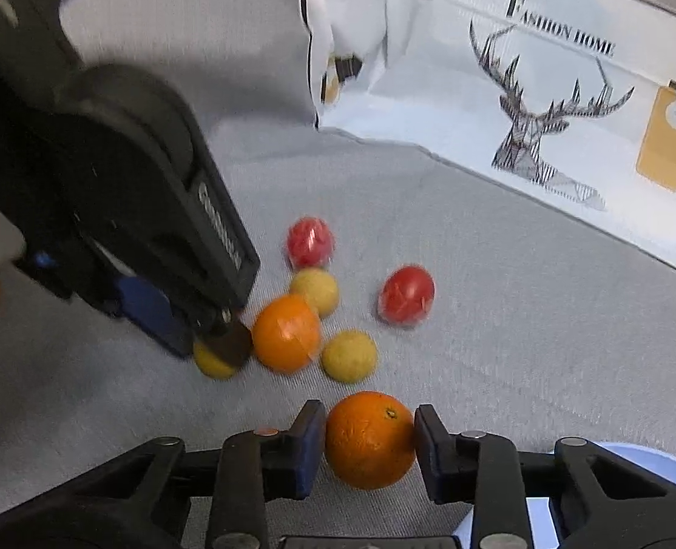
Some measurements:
The real-world distance between point (184, 477) and point (628, 338) is approximately 29.0 centimetres.
The camera is separated from point (183, 271) by 12.5 centimetres.
With point (628, 338) set to zero depth, point (571, 91) sits at 15.6 centimetres.
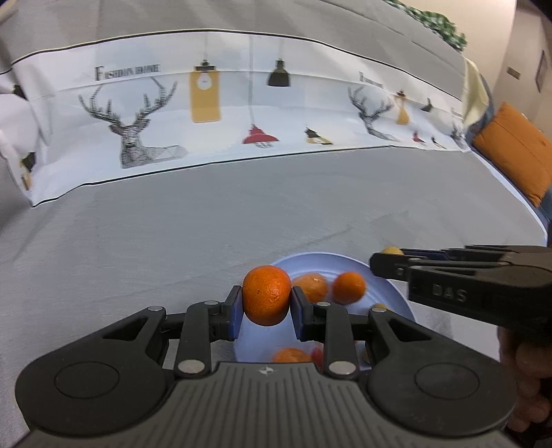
The real-world distance between point (326, 275) and point (475, 158) is approximately 110.8 centimetres.
The camera is separated from point (261, 226) by 33.6 centimetres.
With point (422, 358) set to zero depth, point (326, 275) sits at 22.9 centimetres.
